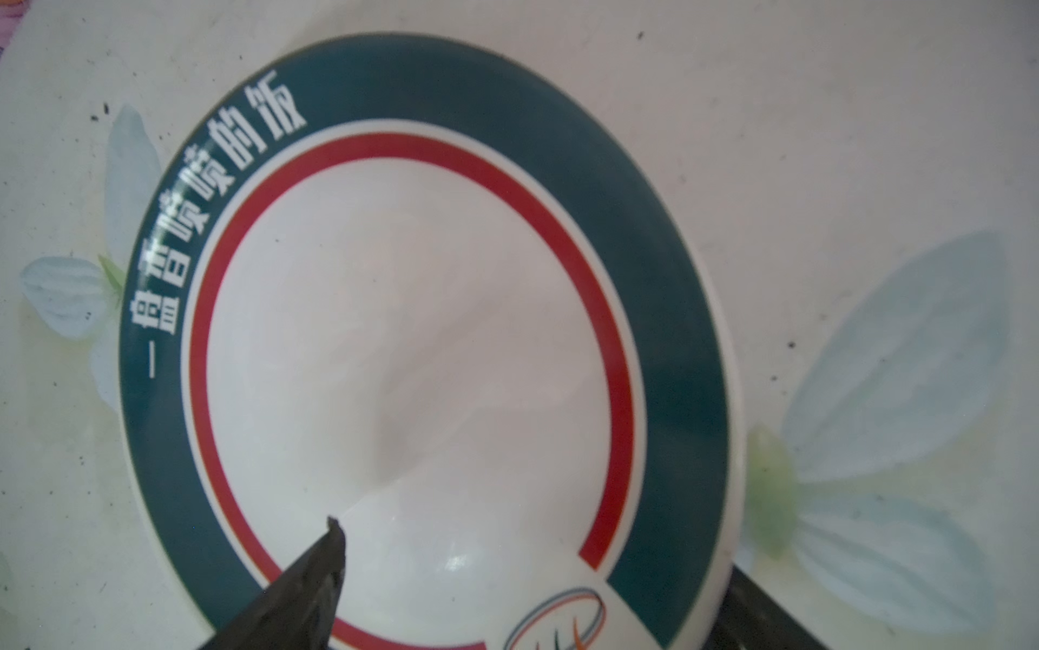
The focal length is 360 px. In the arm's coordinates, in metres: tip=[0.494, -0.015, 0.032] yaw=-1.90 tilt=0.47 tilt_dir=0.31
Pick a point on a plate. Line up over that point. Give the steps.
Plate: at (420, 348)
Where the gripper would land: (516, 528)
Offset right in the image ~ -0.029 m
Offset up in the image ~ 0.048 m
Image right, in the arm's axes = (cos(yaw), sin(yaw)) = (cos(-1.90), sin(-1.90)) = (-0.323, -0.946)
Image up, in the arm's axes = (-sin(yaw), cos(yaw)) = (0.946, -0.323)
Move = offset right * image right + offset up * image up = -0.029 * (-0.323, -0.946) + 0.048 * (0.946, -0.323) = (0.055, 0.012) m
Target = tip + move = (0.494, -0.015) + (0.055, 0.012) = (0.549, -0.003) m
Length of the move = sqrt(0.055**2 + 0.012**2) = 0.056 m
Lined up to begin with (within 0.02 m)? 0.056 >= 0.02, so no
